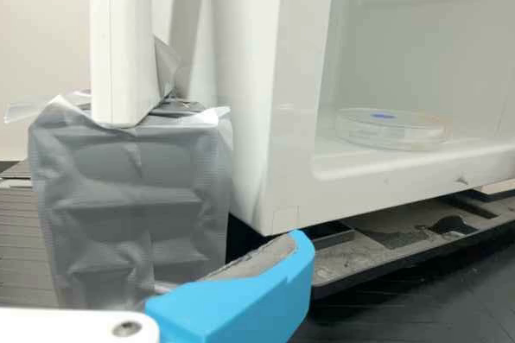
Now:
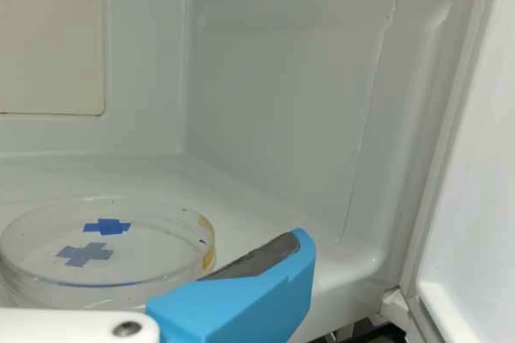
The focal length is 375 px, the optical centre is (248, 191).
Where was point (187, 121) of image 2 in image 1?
[341, 81]
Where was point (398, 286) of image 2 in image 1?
out of view
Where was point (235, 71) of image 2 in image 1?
[398, 37]
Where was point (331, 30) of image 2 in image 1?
[493, 2]
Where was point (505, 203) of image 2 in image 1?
out of view
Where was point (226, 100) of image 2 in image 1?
[387, 60]
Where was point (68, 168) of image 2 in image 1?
hidden
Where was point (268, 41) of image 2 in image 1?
[434, 13]
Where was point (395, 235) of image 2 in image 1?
out of view
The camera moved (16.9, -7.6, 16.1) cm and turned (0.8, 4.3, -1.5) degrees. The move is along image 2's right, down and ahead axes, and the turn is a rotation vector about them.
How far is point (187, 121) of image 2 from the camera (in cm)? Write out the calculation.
Match in image 1: (341, 81)
Lens distortion: small
Corrected for the turn = (341, 81) rotated by (-0.8, -4.3, 1.5) degrees = (314, 90)
Disparity in x = 314 - 187 = 127 px
Pixels from centre = 314 - 248 = 66 px
Depth = (focal length * move right - pixels from centre * move ahead) / disparity = (375 * 16.9 - 66 * 16.1) / 127 = (6337.5 - 1062.6) / 127 = 5274.9 / 127 = 41.5 cm
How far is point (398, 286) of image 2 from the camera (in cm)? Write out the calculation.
Match in image 1: out of view, so can't triangulate
Estimated depth ~ 23.1 cm
